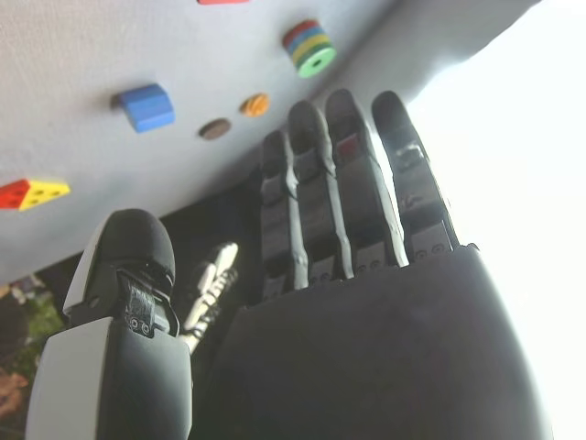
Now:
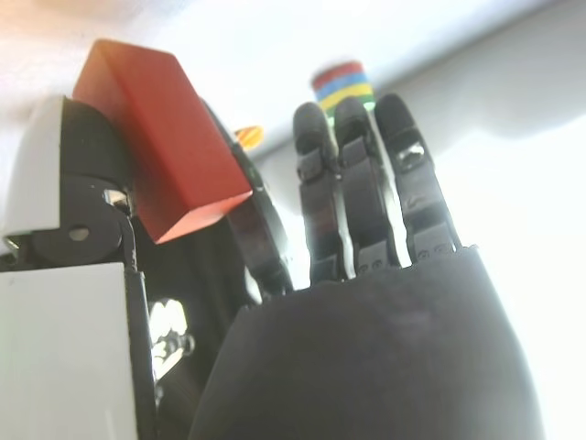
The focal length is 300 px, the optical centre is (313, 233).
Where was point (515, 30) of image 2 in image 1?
out of view
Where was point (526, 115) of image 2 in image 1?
[459, 21]
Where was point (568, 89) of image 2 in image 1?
out of view
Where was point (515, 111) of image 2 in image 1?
[450, 20]
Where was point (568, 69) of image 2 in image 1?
out of view
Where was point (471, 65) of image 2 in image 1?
out of view
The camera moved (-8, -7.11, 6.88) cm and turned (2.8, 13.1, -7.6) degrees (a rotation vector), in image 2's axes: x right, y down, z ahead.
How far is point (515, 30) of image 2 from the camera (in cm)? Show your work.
In image 1: out of view, so can't triangulate
Estimated depth ≈ 23.3 cm
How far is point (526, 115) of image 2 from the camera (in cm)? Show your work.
In image 1: (459, 21)
Lens distortion: small
Without the rotation = (459, 21) rotated by (-2.8, -13.1, 7.6) degrees = (401, 73)
Shift in x = 401 − 526 = -125 px
Pixels from centre = 401 − 313 = 88 px
Depth = (focal length × move right − pixels from centre × move ahead) ÷ shift = (300 × (-8) − 88 × 6.88) ÷ (-125) = (-2400 − 605.44) ÷ (-125) = -3005.44 ÷ (-125) = 24.0 cm
